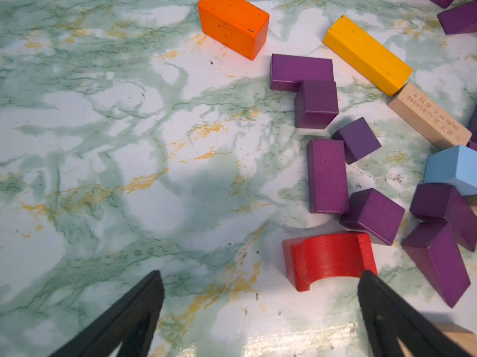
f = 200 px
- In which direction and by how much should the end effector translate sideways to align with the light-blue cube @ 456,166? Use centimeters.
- 16.4 cm right, more or less.
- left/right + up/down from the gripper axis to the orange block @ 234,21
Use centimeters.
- Move 2.0 cm left and 11.6 cm up.
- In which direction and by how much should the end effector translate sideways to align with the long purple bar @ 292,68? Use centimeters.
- 3.3 cm right, more or less.
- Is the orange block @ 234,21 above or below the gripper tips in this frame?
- In the frame, the orange block @ 234,21 is above the gripper tips.
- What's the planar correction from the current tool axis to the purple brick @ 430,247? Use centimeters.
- The gripper should go 12.9 cm right and 3.0 cm down.
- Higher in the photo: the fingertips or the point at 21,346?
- The fingertips are higher in the photo.
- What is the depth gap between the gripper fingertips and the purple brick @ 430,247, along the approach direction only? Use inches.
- 1.8 in more.
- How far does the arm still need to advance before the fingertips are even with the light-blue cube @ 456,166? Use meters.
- About 0.084 m, forward only.
